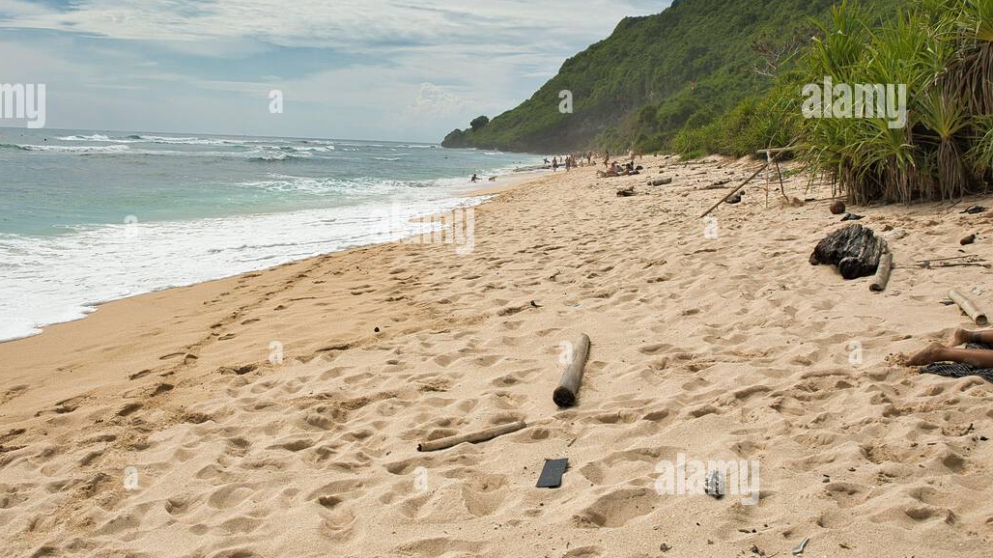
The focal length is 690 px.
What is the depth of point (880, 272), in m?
6.035
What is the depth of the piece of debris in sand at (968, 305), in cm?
483.2
